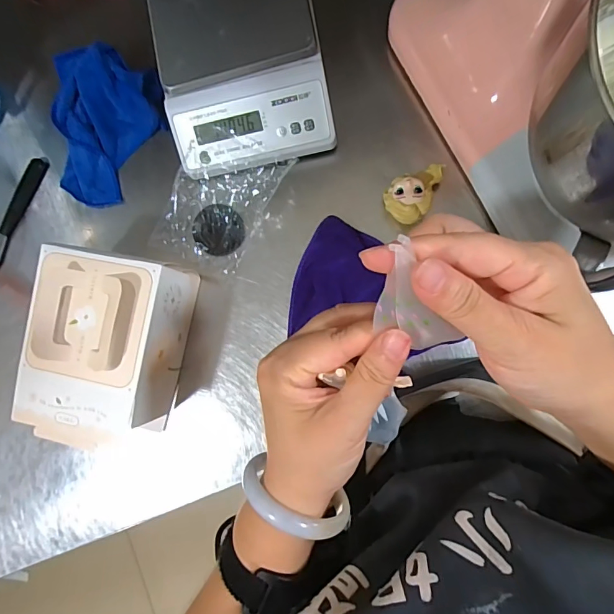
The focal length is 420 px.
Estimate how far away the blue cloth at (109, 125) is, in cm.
54.3
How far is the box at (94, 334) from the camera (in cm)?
48.2
